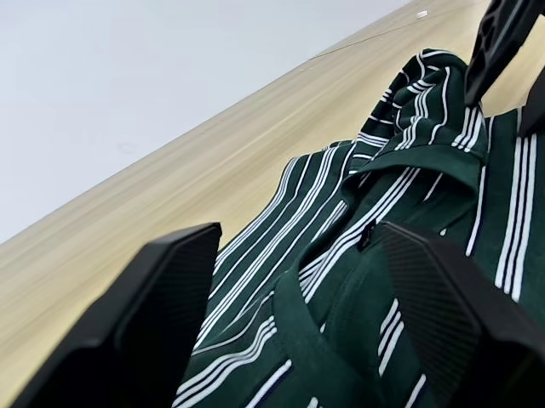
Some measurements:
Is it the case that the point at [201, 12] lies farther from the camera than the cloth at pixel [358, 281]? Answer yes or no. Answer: Yes
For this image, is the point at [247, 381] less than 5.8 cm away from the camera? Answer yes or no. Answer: No
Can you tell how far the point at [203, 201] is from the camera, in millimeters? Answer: 342 mm
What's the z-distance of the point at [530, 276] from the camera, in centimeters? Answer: 12.6 cm
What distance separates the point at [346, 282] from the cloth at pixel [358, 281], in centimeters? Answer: 0.9 cm
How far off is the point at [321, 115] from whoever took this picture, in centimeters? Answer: 41.6 cm
